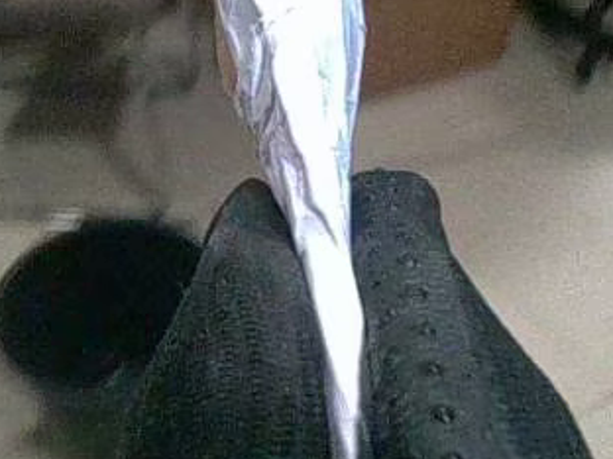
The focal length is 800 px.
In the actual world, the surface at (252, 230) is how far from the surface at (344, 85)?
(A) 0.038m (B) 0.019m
B
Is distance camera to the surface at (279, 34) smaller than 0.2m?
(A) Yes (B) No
A
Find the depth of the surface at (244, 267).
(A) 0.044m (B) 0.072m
B
